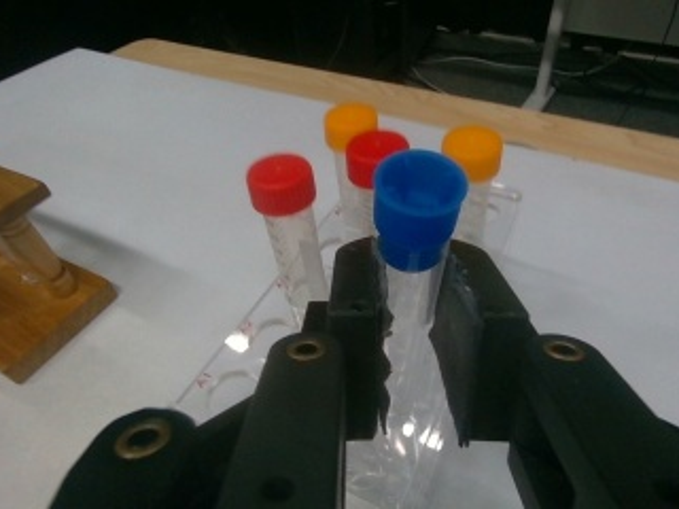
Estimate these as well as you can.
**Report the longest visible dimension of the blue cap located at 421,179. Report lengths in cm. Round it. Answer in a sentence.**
From one end to the other, the blue cap located at 421,179 is roughly 2 centimetres.

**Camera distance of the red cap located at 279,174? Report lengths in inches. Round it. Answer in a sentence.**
The range from the camera to the red cap located at 279,174 is 6 inches.

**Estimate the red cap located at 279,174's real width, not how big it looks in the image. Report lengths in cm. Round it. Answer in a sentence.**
From the image, the width of the red cap located at 279,174 is estimated at 2 centimetres.

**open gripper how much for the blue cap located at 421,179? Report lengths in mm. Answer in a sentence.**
Width-wise, the blue cap located at 421,179 comes in at 12 millimetres.

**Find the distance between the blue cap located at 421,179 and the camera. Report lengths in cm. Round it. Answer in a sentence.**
The range from the camera to the blue cap located at 421,179 is 7 centimetres.

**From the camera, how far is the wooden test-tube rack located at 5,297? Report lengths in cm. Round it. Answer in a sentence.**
The distance between the lens and the wooden test-tube rack located at 5,297 is 26 centimetres.

